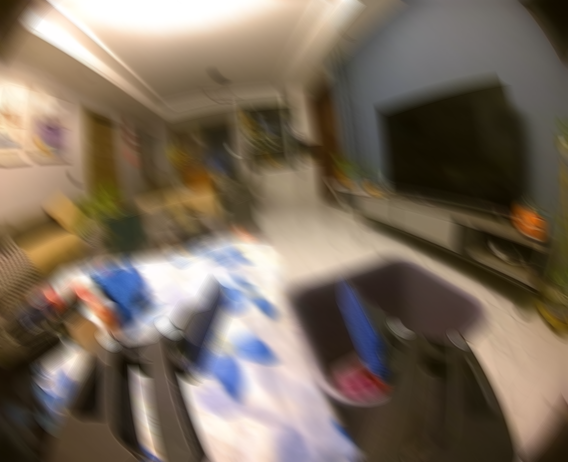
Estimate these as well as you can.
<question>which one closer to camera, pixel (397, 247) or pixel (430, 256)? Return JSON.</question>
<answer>{"result": "pixel (430, 256)"}</answer>
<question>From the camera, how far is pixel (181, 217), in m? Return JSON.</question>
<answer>{"result_m": 1.04}</answer>
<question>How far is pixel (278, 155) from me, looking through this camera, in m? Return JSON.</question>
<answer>{"result_m": 4.90}</answer>
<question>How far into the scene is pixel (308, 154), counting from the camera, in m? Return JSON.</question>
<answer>{"result_m": 4.46}</answer>
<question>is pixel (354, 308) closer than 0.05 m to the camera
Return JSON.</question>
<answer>{"result": false}</answer>
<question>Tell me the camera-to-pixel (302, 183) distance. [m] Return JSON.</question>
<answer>{"result_m": 4.50}</answer>
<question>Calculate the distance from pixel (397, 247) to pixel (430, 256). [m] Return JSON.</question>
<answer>{"result_m": 0.33}</answer>
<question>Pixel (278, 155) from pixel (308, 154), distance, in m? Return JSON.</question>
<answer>{"result_m": 0.80}</answer>
